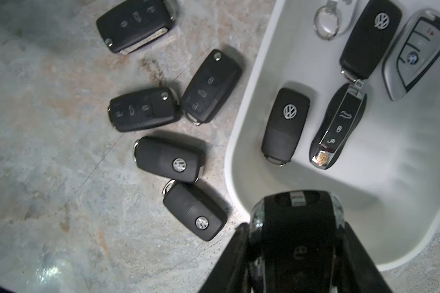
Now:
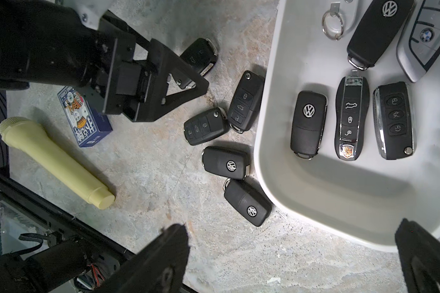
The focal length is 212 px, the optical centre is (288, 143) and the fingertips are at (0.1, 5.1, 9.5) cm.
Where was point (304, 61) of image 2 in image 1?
[289, 54]
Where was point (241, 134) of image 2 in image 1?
[196, 126]
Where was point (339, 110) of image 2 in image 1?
[331, 117]
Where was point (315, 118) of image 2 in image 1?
[296, 121]
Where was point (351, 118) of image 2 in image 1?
[340, 128]
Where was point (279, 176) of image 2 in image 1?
[248, 183]
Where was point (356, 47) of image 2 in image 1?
[349, 54]
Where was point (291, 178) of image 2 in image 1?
[259, 185]
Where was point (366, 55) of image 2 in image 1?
[358, 65]
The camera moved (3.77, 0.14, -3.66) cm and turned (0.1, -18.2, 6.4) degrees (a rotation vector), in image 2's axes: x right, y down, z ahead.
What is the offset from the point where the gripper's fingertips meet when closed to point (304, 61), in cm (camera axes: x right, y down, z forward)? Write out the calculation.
Match in image 1: (289, 54)
Lens distortion: small
Corrected for the turn = (289, 54) rotated by (-0.1, 18.2, -6.4) degrees = (348, 47)
Shift in x = 348 - 304 = 44 px
Pixels from centre = 348 - 288 = 60 px
Depth = (focal length × move right - pixels from centre × move ahead) / shift = (212 × 3.77 - 60 × (-3.66)) / 44 = (799.24 - (-219.6)) / 44 = 1018.84 / 44 = 23.2 cm
Right of the camera ≈ 1.7 cm
Down from the camera ≈ -8.4 cm
From the fingertips = (right, down, depth) - fingertips = (1.7, -8.4, 23.2) - (0.1, 5.1, 9.5) = (1.6, -13.5, 13.7) cm
Would closing now pinch that exact spot? no
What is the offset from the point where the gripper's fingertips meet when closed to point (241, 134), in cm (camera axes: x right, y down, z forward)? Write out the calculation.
Match in image 1: (196, 126)
Lens distortion: small
Corrected for the turn = (196, 126) rotated by (-0.1, 18.2, -6.4) degrees = (267, 134)
Shift in x = 267 - 241 = 26 px
Pixels from centre = 267 - 288 = -21 px
Depth = (focal length × move right - pixels from centre × move ahead) / shift = (212 × 3.77 - (-21) × (-3.66)) / 26 = (799.24 - 76.86) / 26 = 722.38 / 26 = 27.8 cm
Right of the camera = (x - centre x) × depth / focal length = (241 - 288) × 27.8 / 212 = -6.2 cm
Down from the camera = (y - centre y) × depth / focal length = (134 - 143) × 27.8 / 212 = -1.2 cm
From the fingertips = (right, down, depth) - fingertips = (-6.2, -1.2, 27.8) - (0.1, 5.1, 9.5) = (-6.3, -6.3, 18.3) cm
Would closing now pinch that exact spot? no
